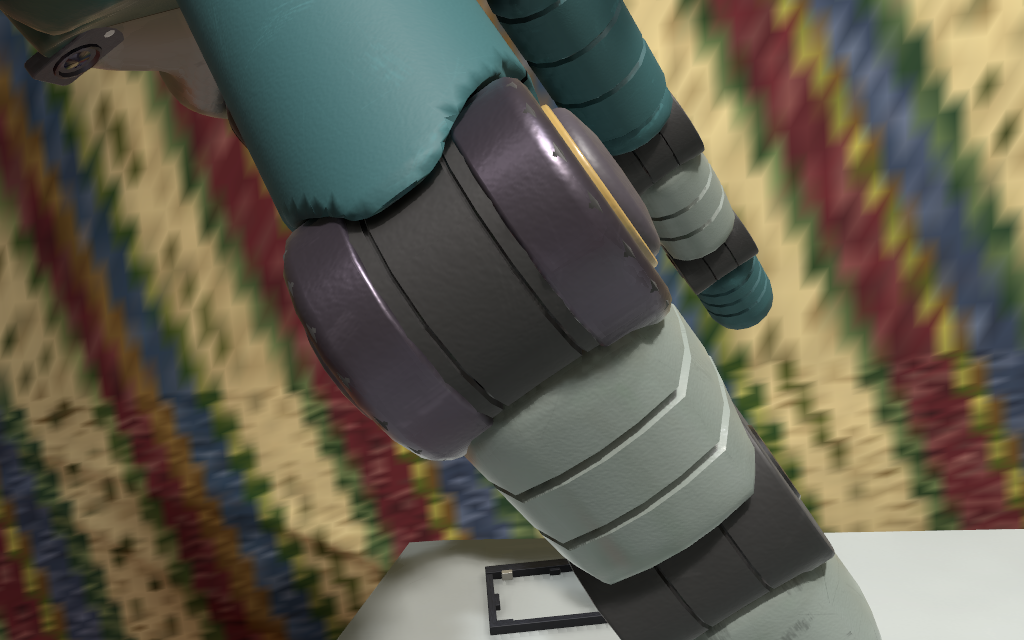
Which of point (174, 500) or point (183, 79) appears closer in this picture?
point (183, 79)

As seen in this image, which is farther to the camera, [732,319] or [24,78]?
[24,78]

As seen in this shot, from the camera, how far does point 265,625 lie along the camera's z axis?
579 mm

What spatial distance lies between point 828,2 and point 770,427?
0.221 m

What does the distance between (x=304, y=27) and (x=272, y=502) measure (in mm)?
491

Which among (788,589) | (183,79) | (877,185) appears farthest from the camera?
(877,185)

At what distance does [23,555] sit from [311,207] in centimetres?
59.8

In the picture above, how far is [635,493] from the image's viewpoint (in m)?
0.120

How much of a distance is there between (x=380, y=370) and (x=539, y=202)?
0.025 meters

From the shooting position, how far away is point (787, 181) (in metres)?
0.494

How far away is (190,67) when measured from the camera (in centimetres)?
23.3

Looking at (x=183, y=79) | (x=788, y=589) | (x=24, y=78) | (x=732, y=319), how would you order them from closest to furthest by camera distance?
(x=788, y=589) → (x=183, y=79) → (x=732, y=319) → (x=24, y=78)

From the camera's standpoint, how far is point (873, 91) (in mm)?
484

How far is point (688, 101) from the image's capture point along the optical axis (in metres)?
0.501

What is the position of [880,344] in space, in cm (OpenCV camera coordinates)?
(19.2, 1.3, 49.9)

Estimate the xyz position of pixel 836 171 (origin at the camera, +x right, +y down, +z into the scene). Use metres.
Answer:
(0.166, -0.076, 0.490)

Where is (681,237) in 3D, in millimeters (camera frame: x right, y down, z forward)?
(55, -27, 312)

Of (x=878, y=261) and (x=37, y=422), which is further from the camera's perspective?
(x=37, y=422)

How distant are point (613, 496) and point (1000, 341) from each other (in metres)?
0.442

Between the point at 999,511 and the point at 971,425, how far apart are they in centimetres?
4.7

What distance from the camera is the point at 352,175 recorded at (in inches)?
4.21

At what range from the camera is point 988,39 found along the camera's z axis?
474 millimetres

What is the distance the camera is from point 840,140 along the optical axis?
1.601 ft
